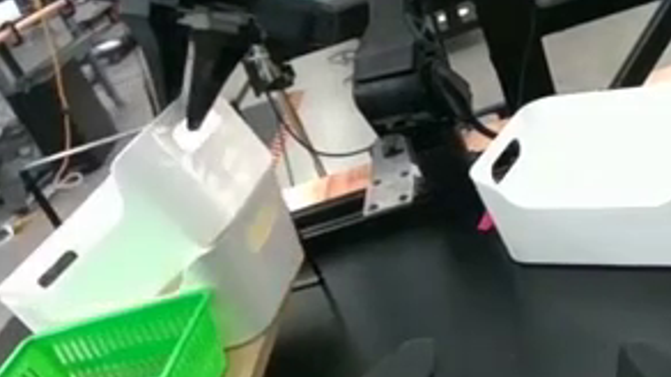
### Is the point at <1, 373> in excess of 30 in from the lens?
No.

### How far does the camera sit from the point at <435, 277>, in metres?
0.603 m.

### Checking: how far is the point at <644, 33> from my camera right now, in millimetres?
620 mm.

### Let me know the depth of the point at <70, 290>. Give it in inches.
22.3 in.

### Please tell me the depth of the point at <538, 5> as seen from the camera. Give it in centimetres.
99.3 cm.

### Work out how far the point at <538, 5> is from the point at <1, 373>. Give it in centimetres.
77.4 cm.

